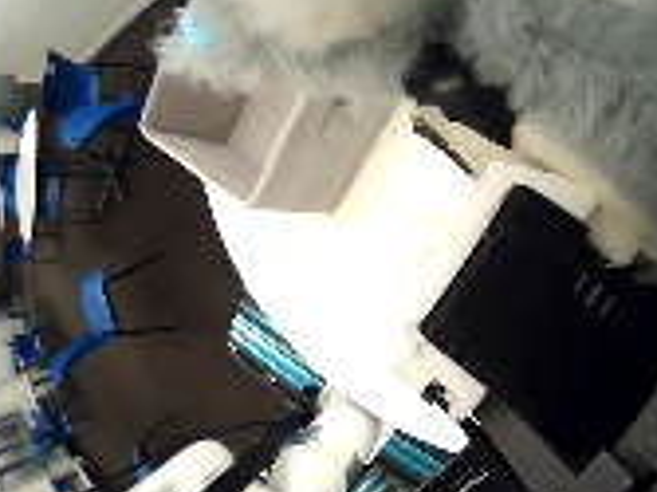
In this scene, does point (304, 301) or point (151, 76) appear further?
point (151, 76)

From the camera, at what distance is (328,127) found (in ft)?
0.891

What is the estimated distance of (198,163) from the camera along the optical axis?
302mm

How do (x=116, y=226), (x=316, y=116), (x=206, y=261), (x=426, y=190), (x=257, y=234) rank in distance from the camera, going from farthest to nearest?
1. (x=116, y=226)
2. (x=206, y=261)
3. (x=257, y=234)
4. (x=426, y=190)
5. (x=316, y=116)

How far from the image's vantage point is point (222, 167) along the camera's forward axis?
33.0 centimetres

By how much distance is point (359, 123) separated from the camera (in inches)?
12.20

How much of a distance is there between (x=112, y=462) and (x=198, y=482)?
5203 mm

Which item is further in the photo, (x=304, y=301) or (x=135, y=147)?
(x=135, y=147)

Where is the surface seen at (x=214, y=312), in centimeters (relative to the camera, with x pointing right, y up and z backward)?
(-72.0, -41.0, -176.4)

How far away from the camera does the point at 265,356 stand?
550mm

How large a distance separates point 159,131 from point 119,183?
7.915 ft

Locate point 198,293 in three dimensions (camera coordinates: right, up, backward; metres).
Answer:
(-0.848, -0.294, -1.824)

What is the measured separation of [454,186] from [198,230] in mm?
1758

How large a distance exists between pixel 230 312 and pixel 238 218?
1.381 metres

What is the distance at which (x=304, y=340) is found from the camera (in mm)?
431

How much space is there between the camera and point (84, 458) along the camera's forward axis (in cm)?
387.9

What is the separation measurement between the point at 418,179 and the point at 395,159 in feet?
0.126

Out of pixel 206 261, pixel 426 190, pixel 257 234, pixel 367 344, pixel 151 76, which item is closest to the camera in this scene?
pixel 426 190

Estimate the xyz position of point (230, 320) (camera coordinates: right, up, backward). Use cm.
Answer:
(-59.7, -44.5, -170.9)

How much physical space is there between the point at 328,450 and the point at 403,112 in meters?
0.424

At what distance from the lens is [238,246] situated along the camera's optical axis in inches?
18.96

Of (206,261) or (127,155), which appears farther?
(127,155)

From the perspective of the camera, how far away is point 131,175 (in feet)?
7.123
